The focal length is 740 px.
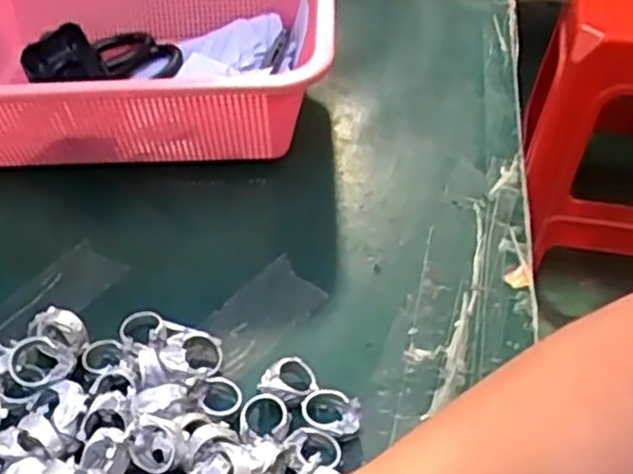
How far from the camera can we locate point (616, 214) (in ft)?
4.312

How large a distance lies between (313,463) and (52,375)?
13.9 centimetres

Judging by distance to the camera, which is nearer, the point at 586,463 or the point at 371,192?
the point at 586,463

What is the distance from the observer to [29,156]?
49.5 cm

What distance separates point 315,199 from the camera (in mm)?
485

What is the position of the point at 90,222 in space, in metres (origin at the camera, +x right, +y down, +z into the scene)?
(-0.146, -0.010, 0.470)

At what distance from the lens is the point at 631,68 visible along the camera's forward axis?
45.48 inches

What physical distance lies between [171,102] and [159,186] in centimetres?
6.9

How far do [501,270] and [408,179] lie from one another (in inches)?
3.85

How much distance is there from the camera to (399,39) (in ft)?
1.967

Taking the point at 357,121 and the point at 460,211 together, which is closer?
the point at 460,211

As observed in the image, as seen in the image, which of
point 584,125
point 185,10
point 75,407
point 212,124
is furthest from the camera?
point 584,125

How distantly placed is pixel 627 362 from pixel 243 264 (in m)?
0.215

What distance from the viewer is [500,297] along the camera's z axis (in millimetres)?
420

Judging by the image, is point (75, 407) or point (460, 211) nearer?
point (75, 407)

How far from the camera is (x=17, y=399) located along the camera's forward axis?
0.356m

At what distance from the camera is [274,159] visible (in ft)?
1.653

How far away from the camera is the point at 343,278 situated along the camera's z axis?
43.3cm

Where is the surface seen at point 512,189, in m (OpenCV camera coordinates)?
(0.123, -0.029, 0.486)

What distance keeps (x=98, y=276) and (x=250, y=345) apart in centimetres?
11.1

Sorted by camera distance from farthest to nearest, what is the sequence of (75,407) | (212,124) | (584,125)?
(584,125) > (212,124) > (75,407)

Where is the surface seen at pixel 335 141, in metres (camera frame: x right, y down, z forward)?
(0.012, -0.068, 0.536)

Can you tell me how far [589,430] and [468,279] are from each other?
0.155 metres
